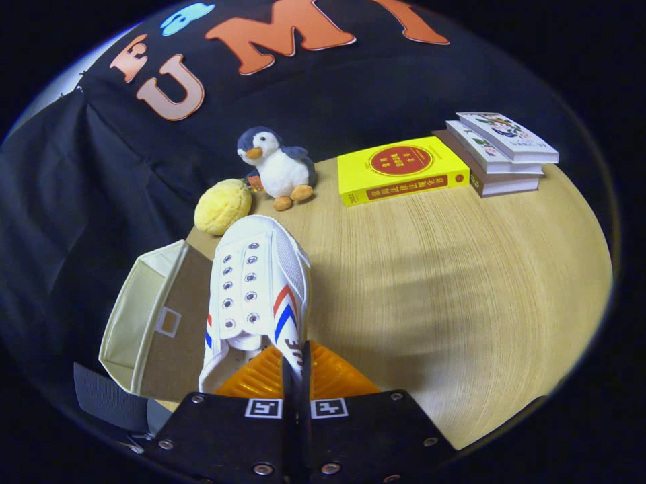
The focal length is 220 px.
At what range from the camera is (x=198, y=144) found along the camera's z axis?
2.302 ft

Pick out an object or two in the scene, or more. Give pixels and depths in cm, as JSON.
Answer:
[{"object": "table", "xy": [450, 282], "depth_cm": 25.4}, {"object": "penguin", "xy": [276, 166], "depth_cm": 44.8}, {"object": "shoe", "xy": [257, 288], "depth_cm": 14.0}]

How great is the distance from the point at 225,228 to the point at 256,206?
0.110m

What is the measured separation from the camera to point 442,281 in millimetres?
259

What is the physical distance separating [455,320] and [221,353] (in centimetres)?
25.2

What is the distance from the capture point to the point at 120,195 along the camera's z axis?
2.124 feet

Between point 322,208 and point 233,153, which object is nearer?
point 322,208

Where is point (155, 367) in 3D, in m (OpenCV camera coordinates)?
(-0.184, 0.164, 0.155)

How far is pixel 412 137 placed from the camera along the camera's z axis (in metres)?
0.561

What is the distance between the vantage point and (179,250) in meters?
0.249

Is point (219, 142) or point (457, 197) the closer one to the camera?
point (457, 197)

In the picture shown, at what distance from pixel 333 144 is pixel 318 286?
1.783 feet

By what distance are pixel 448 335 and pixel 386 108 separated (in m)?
0.628

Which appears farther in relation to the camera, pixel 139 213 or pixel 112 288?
pixel 139 213

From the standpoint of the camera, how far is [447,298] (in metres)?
0.241

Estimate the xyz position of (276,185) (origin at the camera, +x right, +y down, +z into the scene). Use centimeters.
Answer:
(-9.9, -14.3, 46.6)

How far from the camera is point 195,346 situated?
0.223m

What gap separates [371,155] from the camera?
0.459m
